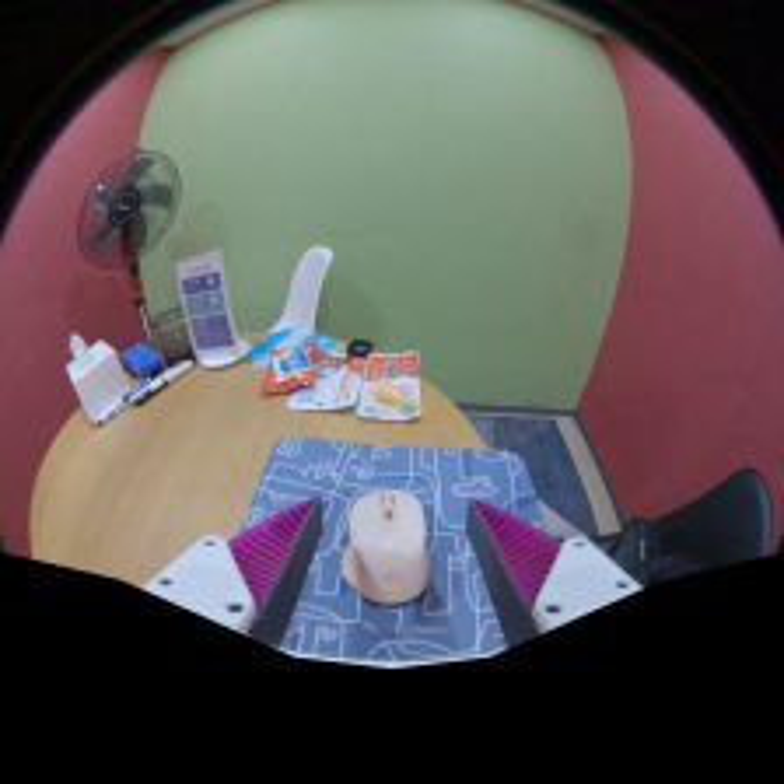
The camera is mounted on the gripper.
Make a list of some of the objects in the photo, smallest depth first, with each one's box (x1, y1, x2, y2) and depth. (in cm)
- blue patterned mat: [242, 438, 542, 665]; 19.4 cm
- beige computer mouse: [343, 490, 430, 606]; 20.9 cm
- blue box: [122, 343, 161, 378]; 42.9 cm
- snack packet: [259, 343, 318, 396]; 43.8 cm
- snack packet: [357, 350, 424, 420]; 44.3 cm
- mesh pen holder: [154, 304, 192, 368]; 44.4 cm
- marker pen: [158, 360, 192, 382]; 44.8 cm
- snack packet: [287, 354, 364, 410]; 45.2 cm
- black round object: [346, 340, 374, 357]; 51.9 cm
- white chair: [270, 245, 332, 332]; 91.9 cm

